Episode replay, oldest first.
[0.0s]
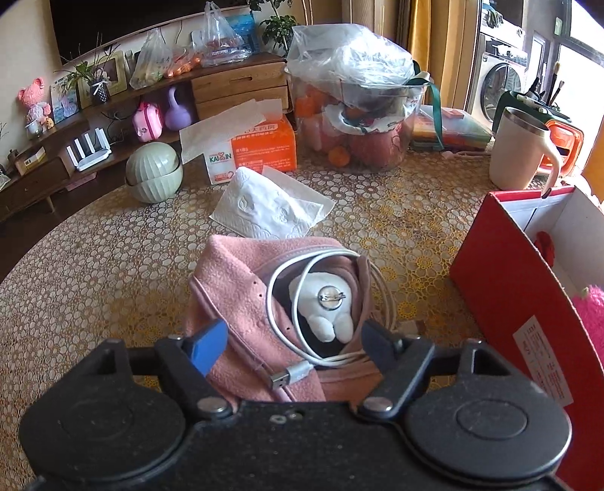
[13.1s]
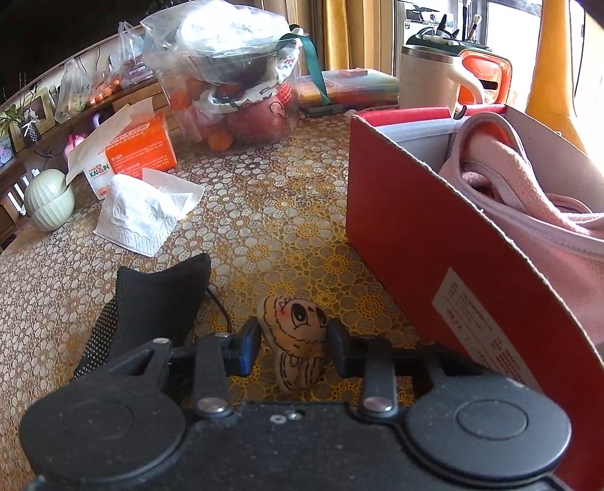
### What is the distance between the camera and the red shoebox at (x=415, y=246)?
About 0.134 m.

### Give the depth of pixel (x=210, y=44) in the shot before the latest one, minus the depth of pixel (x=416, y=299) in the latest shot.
0.914 m.

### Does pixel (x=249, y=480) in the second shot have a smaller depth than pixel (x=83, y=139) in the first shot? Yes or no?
Yes.

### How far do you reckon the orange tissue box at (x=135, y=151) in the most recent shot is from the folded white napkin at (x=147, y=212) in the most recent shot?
About 0.100 m.

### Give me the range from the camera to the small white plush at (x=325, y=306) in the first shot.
About 0.186 m.

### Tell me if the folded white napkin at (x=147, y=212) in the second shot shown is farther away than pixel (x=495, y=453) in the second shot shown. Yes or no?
Yes.

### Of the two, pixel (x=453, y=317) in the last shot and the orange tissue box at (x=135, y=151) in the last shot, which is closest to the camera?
Pixel (x=453, y=317) in the last shot.

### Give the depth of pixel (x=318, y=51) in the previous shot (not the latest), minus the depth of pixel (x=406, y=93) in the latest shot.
-0.063 m.

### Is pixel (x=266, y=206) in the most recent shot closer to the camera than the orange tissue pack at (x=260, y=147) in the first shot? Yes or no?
Yes.

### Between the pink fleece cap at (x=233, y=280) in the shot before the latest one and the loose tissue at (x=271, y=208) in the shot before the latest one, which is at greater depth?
The loose tissue.

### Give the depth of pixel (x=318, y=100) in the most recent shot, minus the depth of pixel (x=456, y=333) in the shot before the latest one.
0.168 m.

